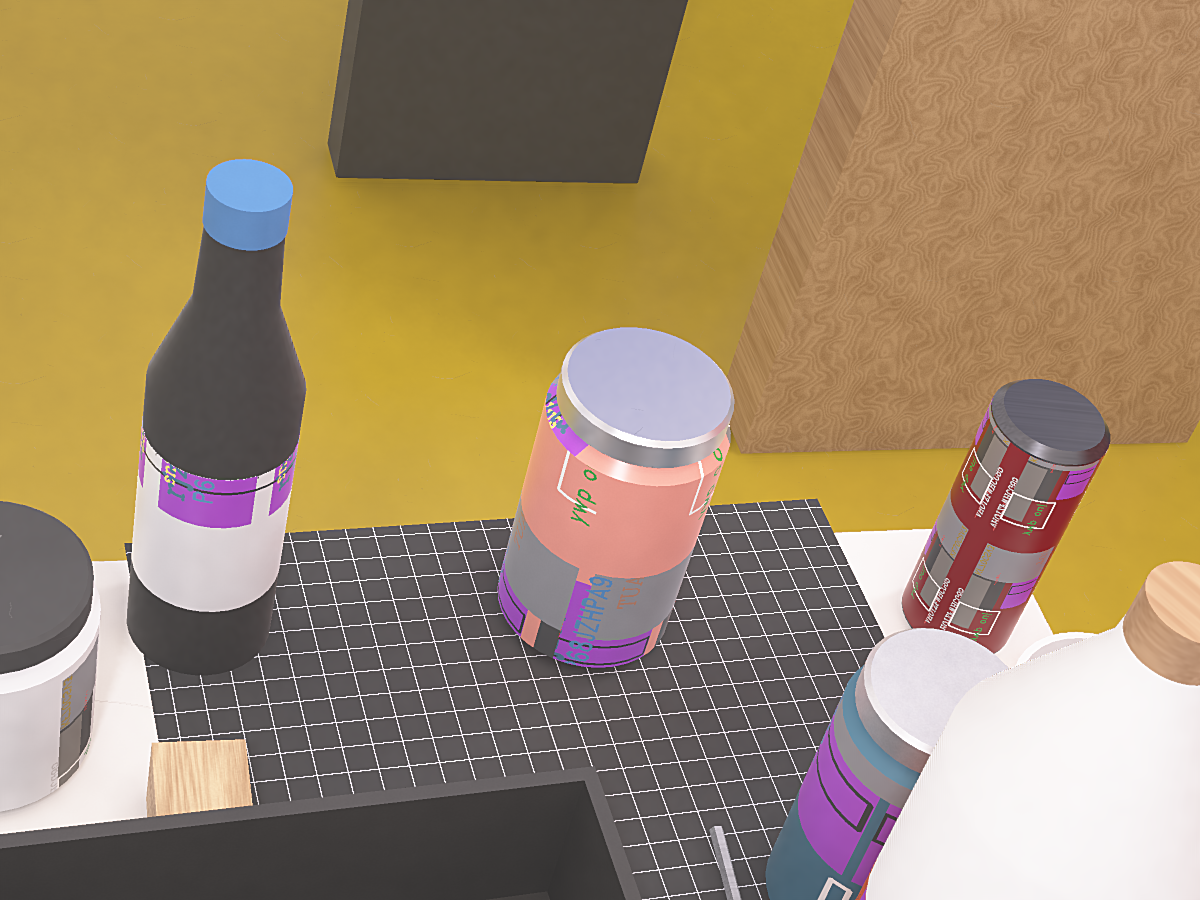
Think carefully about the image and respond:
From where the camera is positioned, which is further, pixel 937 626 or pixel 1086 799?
pixel 937 626

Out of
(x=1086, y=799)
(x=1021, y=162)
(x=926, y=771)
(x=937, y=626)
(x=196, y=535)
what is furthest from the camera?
(x=1021, y=162)

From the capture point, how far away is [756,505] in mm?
996

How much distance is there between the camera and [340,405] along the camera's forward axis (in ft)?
7.385

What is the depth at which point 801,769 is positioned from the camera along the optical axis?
88.2 cm

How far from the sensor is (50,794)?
79.4 centimetres

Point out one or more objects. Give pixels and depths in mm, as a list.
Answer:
- jar [615, 496]: 820 mm

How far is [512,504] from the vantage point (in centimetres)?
219.6

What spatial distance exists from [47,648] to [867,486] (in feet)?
5.520

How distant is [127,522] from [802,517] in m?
1.211

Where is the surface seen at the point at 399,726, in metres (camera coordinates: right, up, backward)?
(-0.083, -0.115, -0.853)

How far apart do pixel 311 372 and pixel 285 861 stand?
5.156 feet

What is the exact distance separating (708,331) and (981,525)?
5.232ft

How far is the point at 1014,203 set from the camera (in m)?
2.152

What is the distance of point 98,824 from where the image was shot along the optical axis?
70.0cm

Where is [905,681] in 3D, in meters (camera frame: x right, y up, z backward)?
(0.111, -0.084, -0.746)

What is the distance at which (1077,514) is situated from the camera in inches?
93.67

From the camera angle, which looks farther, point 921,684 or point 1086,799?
point 921,684
